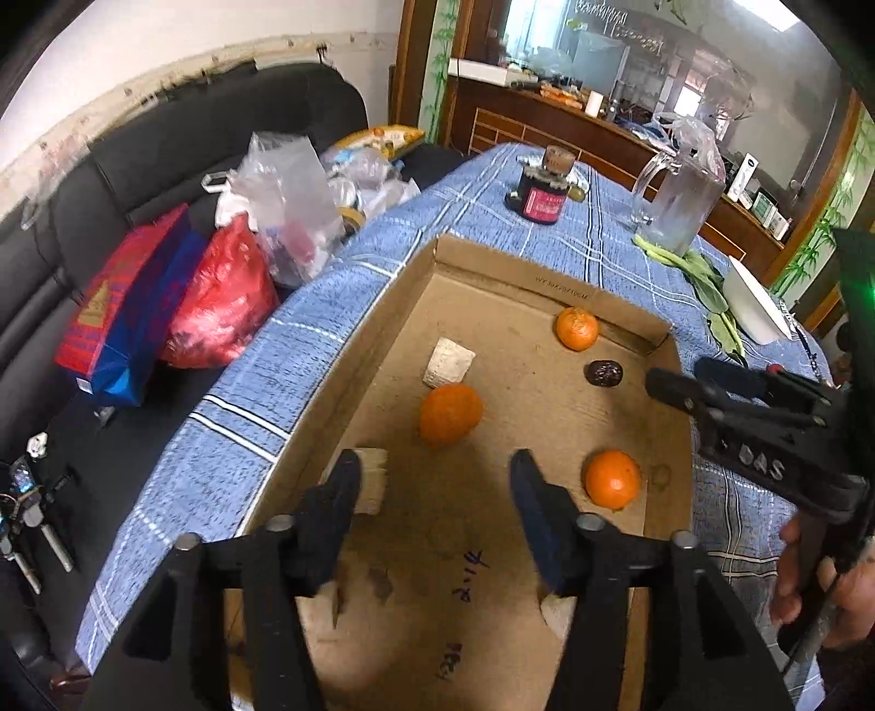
[request] In this frame rotated by 180 degrees, is the dark fruit seen at 606,373 to the right or left of the orange fruit seen at 451,411?
[reply] left
[request] If a zoomed-in crop is centered on the orange fruit seen at 451,411 and I want it on the dark fruit seen at 606,373 instead, which way do I slide the crop, left or right?
[reply] right
